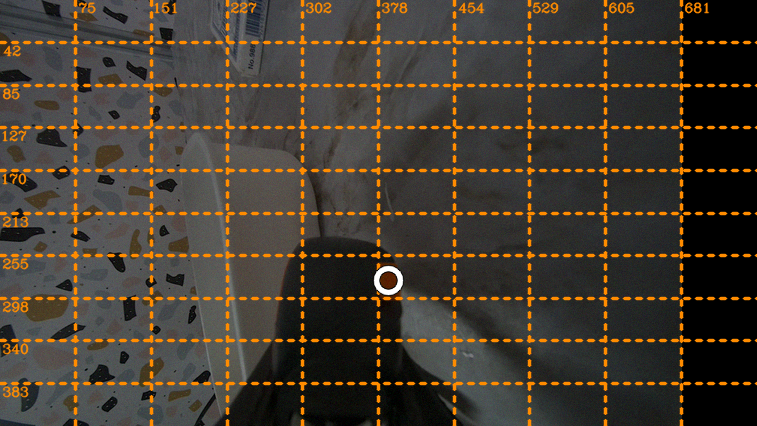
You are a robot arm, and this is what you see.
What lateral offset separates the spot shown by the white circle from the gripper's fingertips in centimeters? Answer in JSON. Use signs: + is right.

{"right_cm": 1.5}

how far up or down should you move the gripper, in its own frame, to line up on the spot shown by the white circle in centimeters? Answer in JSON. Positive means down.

{"down_cm": -3.8}

